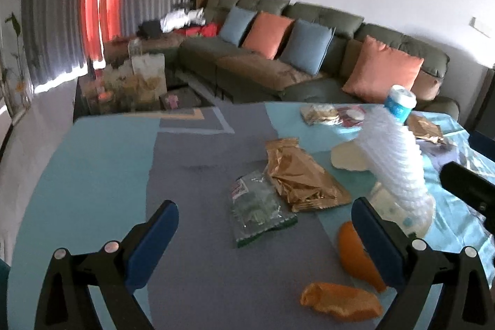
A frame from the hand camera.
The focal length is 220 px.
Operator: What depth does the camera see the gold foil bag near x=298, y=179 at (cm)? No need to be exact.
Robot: 22 cm.
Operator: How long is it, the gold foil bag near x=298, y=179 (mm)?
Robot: 98 mm.
